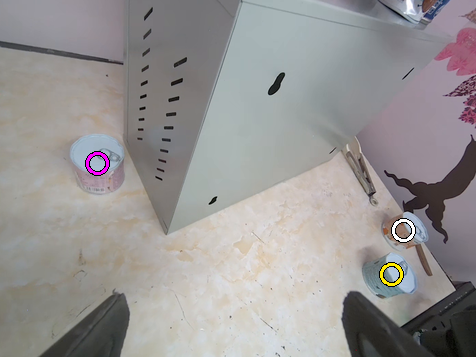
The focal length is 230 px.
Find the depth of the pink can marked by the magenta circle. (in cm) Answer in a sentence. Along the camera's viewing axis, the pink can marked by the magenta circle is 35.3 centimetres out.
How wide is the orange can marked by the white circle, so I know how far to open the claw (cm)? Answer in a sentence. The real width of the orange can marked by the white circle is roughly 9.5 centimetres.
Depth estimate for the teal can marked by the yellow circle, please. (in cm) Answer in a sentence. The range from the camera to the teal can marked by the yellow circle is 45.1 centimetres.
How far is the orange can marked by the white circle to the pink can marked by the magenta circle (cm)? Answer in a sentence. The direct distance between the orange can marked by the white circle and the pink can marked by the magenta circle works out to 67.0 centimetres.
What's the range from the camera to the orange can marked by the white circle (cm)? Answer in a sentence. The depth of the orange can marked by the white circle is 55.5 centimetres.
